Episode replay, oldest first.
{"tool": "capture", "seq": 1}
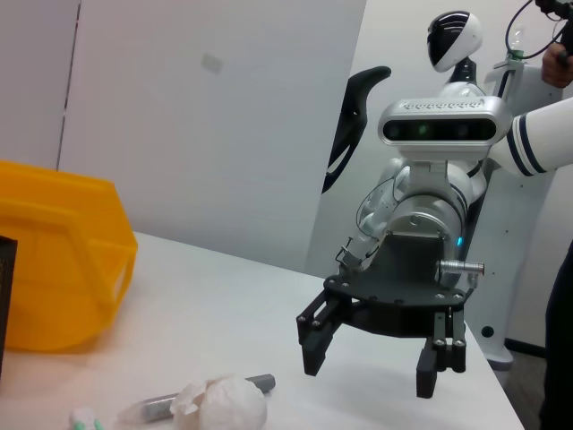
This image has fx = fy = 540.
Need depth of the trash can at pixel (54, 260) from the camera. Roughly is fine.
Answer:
~41 cm.
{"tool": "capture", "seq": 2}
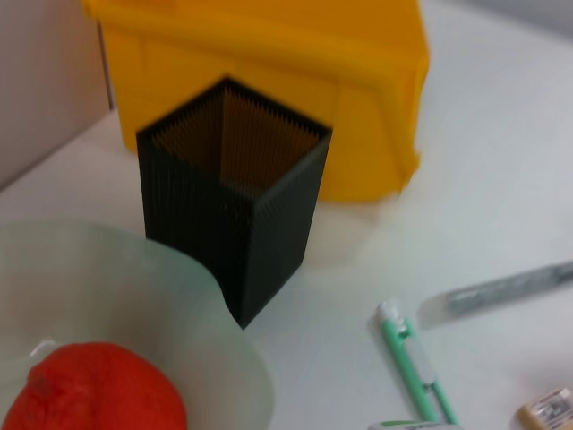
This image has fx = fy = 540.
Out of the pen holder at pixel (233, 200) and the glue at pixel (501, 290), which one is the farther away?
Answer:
The glue.
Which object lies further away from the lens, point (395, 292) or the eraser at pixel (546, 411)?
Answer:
Point (395, 292).
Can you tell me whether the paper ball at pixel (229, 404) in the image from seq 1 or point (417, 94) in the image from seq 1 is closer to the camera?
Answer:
The paper ball at pixel (229, 404) in the image from seq 1.
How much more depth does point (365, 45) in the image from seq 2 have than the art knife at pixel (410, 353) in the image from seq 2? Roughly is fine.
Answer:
~13 cm.
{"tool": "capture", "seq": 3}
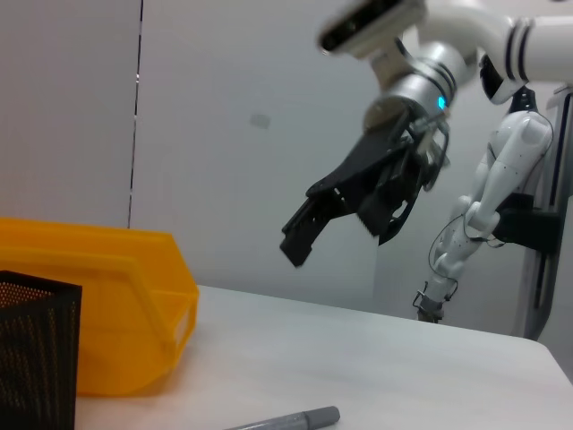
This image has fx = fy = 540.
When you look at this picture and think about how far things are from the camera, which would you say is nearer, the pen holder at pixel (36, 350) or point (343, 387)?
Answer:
The pen holder at pixel (36, 350).
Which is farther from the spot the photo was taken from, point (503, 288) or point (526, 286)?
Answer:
Point (503, 288).
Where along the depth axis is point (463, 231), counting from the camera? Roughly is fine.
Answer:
~187 cm.
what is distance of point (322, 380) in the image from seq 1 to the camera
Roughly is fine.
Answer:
~49 cm.
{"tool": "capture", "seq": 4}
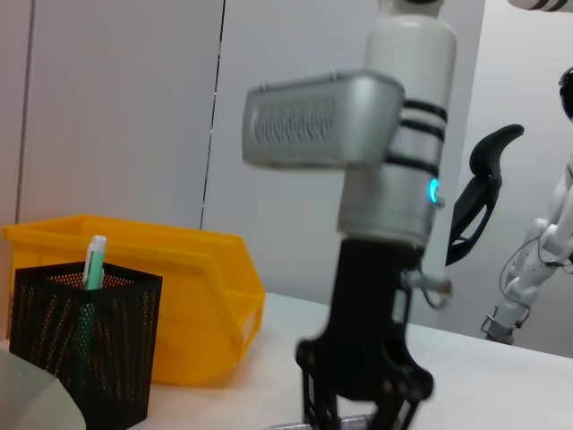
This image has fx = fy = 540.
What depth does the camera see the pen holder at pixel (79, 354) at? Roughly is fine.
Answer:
~35 cm.
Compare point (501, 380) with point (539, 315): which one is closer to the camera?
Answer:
Point (501, 380).
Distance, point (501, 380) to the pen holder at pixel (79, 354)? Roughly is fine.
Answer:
~45 cm.
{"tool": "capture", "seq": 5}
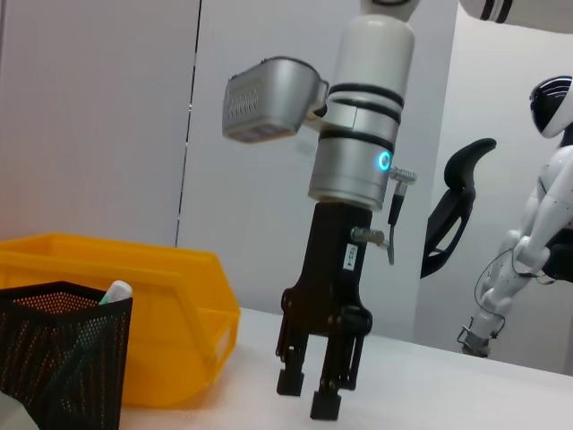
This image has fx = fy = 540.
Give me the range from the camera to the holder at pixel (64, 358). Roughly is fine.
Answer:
~35 cm.
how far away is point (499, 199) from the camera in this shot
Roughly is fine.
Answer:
~248 cm.
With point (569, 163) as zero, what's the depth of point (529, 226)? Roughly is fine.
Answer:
~29 cm.
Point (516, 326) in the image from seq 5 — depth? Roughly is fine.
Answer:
~247 cm.
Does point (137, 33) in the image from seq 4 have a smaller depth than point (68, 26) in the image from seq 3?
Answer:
Yes.
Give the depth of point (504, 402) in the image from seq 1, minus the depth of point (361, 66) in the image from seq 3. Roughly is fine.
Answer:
-32 cm.
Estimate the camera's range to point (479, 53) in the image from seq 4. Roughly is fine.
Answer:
~242 cm.
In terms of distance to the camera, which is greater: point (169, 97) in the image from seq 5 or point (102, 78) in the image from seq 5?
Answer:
Point (169, 97) in the image from seq 5.
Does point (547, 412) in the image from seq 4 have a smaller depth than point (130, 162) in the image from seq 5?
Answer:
Yes.
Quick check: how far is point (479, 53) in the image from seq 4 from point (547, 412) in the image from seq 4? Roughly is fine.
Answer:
~219 cm.
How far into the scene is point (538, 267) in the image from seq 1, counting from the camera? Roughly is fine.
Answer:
~263 cm.
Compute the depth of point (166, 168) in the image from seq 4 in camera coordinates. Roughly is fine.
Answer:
~79 cm.
